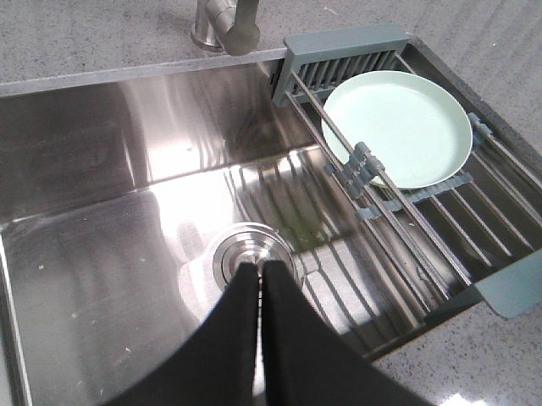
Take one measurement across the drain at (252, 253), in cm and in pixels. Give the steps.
Actual size ≈ 10.9 cm
Endpoints: (213, 257), (289, 251)
Apparent size = sqrt((289 - 213)^2 + (257 - 251)^2) = 76 px
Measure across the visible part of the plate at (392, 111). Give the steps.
Actual size ≈ 18.1 cm
Endpoints: (354, 77), (457, 170)
Apparent size = sqrt((457 - 354)^2 + (170 - 77)^2) = 139 px
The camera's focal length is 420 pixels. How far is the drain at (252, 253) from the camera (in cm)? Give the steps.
Distance from the camera = focal length * actual size / apparent size = 420 * 10.9 / 76 = 60.2 cm
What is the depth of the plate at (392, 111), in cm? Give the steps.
Distance from the camera = focal length * actual size / apparent size = 420 * 18.1 / 139 = 54.7 cm
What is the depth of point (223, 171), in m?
0.653
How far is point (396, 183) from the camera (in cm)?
50.9
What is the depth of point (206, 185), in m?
0.632
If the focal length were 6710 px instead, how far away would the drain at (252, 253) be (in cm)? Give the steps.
Distance from the camera = focal length * actual size / apparent size = 6710 * 10.9 / 76 = 962.4 cm
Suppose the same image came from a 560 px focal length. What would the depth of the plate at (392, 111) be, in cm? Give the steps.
Distance from the camera = focal length * actual size / apparent size = 560 * 18.1 / 139 = 72.9 cm
